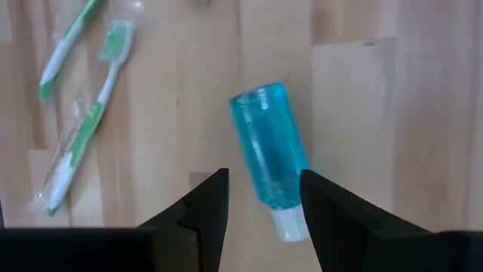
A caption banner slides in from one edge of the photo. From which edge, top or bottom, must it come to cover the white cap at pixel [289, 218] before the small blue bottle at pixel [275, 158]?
bottom
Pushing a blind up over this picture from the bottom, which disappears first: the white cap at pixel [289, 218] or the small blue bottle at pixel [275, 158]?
the white cap
